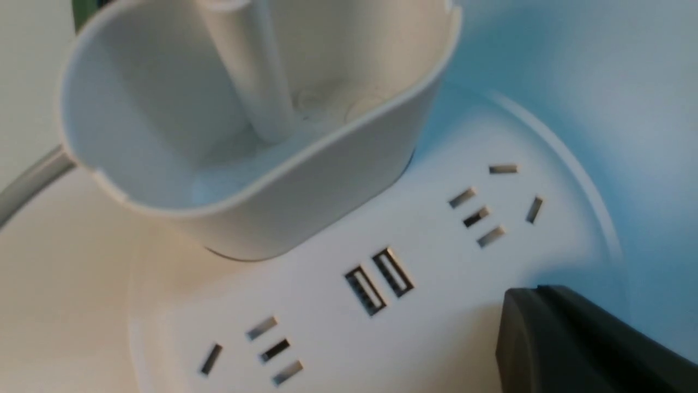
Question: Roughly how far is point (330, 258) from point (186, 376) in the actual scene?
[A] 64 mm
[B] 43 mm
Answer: B

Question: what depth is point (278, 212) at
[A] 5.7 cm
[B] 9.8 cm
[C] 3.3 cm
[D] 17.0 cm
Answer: B

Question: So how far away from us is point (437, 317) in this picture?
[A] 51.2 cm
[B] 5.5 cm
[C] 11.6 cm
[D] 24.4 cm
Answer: C

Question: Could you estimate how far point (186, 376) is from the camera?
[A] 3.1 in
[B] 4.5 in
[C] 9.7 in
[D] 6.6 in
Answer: B

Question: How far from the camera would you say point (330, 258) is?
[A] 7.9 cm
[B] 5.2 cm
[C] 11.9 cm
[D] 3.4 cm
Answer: C

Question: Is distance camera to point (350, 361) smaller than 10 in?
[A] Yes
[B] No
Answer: A

